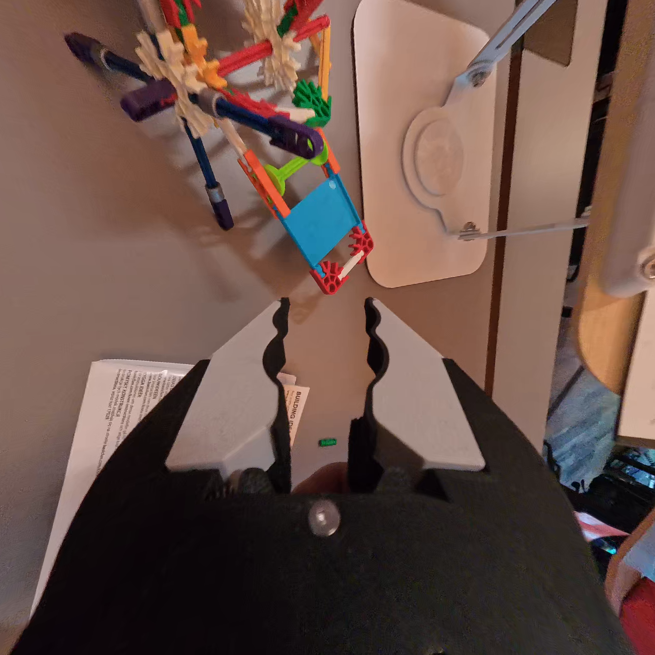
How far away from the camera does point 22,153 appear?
147 millimetres

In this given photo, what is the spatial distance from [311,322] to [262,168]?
12.7 cm

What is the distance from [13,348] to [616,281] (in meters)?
0.321

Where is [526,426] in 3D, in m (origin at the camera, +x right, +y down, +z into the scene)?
(0.331, 0.164, 0.457)

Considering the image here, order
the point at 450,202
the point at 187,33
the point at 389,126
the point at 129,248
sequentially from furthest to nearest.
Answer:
the point at 450,202 > the point at 389,126 > the point at 129,248 > the point at 187,33

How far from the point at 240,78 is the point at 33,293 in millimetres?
187

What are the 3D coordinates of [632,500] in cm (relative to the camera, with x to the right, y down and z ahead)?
(210.0, 118.9, 189.1)

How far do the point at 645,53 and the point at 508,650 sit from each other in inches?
8.04

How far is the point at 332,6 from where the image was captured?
0.661 ft

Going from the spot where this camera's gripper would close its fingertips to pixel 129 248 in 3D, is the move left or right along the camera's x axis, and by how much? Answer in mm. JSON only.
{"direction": "left", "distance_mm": 127}

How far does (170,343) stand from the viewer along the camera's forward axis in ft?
0.645

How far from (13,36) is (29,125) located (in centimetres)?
4.0

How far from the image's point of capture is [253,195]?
20.3cm

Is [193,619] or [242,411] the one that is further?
[242,411]

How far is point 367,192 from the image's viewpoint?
24.1 cm

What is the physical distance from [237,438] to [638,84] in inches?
8.15

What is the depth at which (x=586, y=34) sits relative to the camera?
33.4 cm

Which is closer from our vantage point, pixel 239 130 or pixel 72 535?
pixel 72 535

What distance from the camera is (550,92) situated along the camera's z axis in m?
0.325

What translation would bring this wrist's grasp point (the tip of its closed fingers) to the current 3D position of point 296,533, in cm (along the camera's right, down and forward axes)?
(-0.6, 5.0, -10.5)

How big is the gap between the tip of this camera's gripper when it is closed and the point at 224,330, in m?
0.101

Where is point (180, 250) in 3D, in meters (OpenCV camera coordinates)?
(-0.101, -0.053, 0.189)

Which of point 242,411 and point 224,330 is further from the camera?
point 224,330

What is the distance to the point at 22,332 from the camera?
16.0 cm

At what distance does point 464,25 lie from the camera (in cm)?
25.0

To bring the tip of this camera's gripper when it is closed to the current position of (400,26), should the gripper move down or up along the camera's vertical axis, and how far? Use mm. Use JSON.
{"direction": "up", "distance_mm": 231}

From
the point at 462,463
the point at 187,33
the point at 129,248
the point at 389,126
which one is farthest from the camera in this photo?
the point at 389,126
